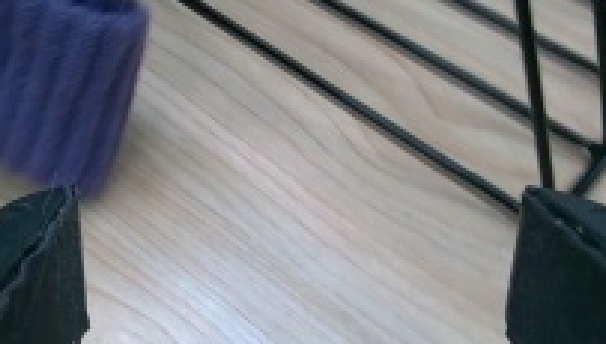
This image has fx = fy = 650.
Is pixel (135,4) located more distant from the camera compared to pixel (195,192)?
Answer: No.
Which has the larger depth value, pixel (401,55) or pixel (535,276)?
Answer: pixel (401,55)
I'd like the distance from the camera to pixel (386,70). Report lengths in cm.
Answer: 22.2
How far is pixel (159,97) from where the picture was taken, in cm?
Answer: 21.4
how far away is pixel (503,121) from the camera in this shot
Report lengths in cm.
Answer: 21.1
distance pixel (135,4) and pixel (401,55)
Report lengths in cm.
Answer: 9.7
